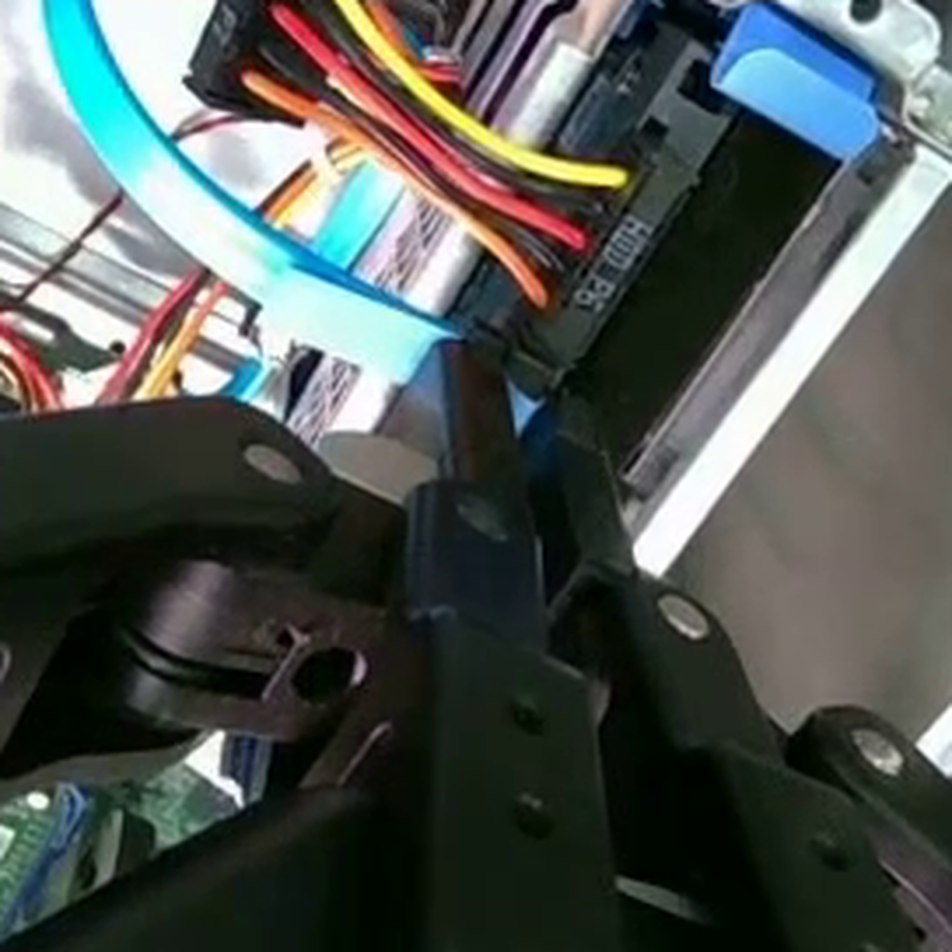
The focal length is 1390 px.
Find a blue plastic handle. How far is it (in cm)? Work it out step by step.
Position in the image: (824, 47)
Opposite edges: (725, 33), (880, 135)
Size in the image = sqrt((880 - 725)**2 + (135 - 33)**2) = 186 px
Real size ~ 1.8 cm
Distance = focal length * real size / size in the image = 1390 * 1.8 / 186 = 13.5 cm
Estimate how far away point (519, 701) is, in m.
0.09
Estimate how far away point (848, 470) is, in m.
0.26
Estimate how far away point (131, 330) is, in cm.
31.4
